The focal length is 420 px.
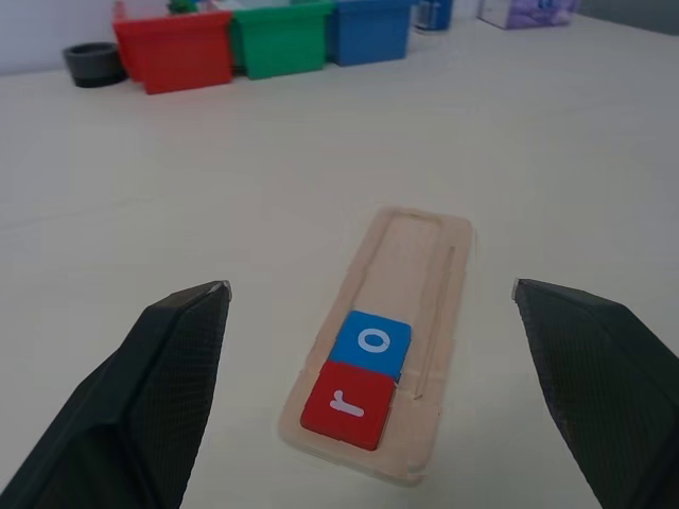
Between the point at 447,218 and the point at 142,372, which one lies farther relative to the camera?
the point at 447,218

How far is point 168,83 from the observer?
0.465 meters

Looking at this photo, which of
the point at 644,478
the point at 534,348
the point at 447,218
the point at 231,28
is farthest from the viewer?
the point at 231,28

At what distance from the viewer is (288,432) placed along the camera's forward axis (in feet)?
0.531

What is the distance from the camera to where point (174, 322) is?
0.238 feet

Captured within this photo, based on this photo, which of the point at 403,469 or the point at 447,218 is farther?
the point at 447,218

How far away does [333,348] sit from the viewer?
0.601 ft

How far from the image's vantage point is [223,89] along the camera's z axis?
0.471 meters

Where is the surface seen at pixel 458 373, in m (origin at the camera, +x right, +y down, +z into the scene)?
(0.051, 0.050, 0.180)

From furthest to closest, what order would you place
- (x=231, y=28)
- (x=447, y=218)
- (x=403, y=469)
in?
(x=231, y=28), (x=447, y=218), (x=403, y=469)

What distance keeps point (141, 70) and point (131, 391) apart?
0.484 metres

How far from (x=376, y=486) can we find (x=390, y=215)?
0.162 metres

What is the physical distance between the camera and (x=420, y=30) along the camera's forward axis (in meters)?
0.664

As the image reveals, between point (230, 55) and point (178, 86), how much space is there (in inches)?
2.75

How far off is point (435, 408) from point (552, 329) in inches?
3.55

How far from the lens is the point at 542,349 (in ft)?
0.298

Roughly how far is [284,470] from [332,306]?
0.264ft

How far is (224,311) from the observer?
0.099 metres

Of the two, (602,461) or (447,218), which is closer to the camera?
(602,461)

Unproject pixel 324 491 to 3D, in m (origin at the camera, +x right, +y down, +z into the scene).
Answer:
(-0.005, 0.083, 0.146)

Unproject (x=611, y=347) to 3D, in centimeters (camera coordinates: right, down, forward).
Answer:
(4.5, 1.5, 6.9)

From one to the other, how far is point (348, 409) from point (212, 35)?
0.443 metres

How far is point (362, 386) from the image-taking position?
0.170 m
